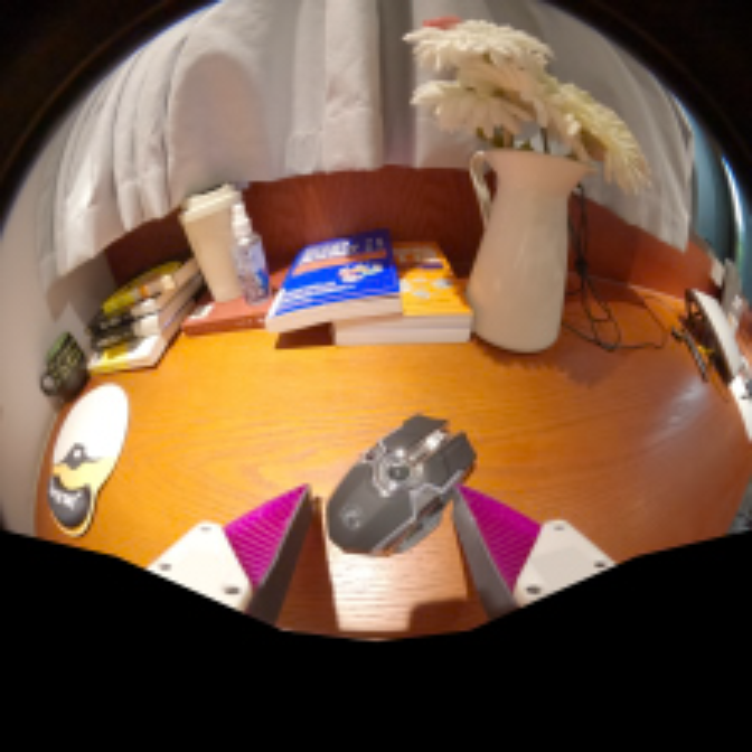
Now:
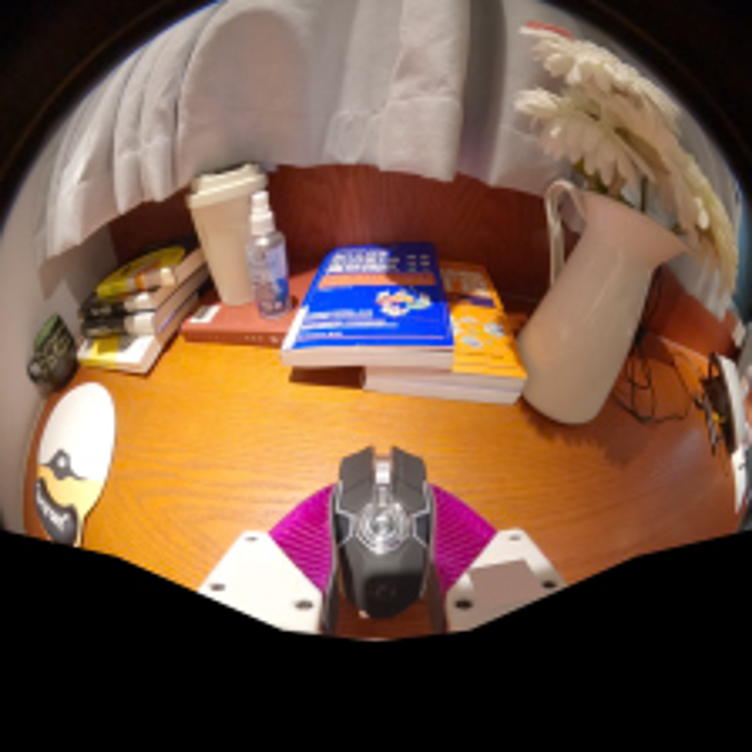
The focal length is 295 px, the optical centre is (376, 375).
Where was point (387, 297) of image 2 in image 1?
[347, 270]
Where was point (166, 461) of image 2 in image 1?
[174, 425]
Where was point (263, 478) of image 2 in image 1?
[255, 420]
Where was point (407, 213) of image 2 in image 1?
[361, 207]
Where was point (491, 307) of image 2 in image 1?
[440, 268]
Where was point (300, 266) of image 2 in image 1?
[278, 264]
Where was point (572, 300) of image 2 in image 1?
[496, 241]
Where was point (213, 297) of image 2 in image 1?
[207, 298]
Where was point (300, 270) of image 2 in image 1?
[279, 267]
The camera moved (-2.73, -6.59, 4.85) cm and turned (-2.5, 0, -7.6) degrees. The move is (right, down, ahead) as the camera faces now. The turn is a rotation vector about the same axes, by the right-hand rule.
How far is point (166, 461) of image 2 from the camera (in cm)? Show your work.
In image 1: (174, 425)
Lens distortion: too large to triangulate
Estimated depth ≈ 20.6 cm
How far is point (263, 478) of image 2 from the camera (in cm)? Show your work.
In image 1: (255, 420)
Lens distortion: too large to triangulate
Estimated depth ≈ 20.9 cm
